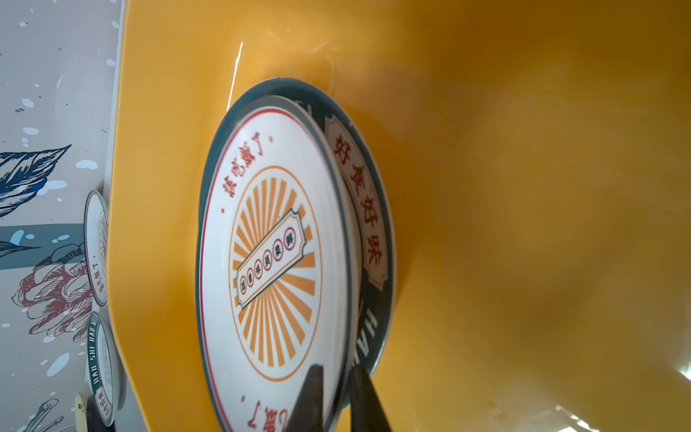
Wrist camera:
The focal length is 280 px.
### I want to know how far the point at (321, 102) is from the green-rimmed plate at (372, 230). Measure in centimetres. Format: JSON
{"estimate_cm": 5.9}

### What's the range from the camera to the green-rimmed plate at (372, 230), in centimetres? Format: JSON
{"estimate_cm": 11.5}

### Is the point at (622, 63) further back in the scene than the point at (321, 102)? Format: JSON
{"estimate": false}

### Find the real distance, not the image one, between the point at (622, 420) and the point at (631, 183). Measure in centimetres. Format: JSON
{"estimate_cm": 7.0}

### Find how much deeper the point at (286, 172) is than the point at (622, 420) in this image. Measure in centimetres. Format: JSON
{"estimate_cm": 5.1}

